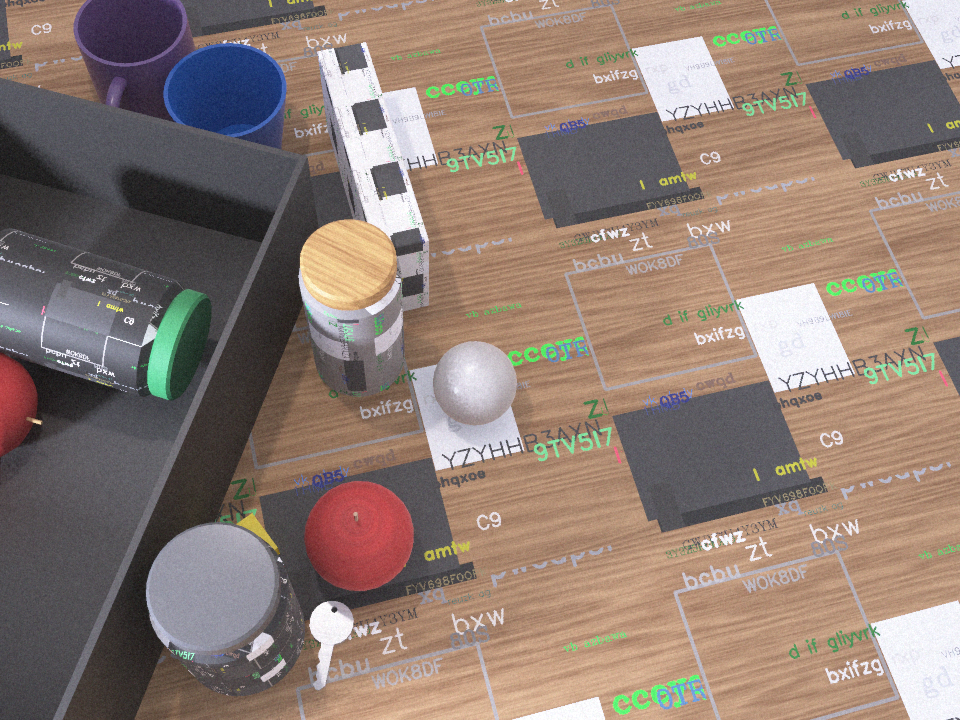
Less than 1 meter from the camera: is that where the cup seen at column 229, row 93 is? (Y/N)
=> Y
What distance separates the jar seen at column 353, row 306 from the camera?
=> About 0.668 meters.
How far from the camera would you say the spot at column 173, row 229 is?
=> Maybe 0.833 meters.
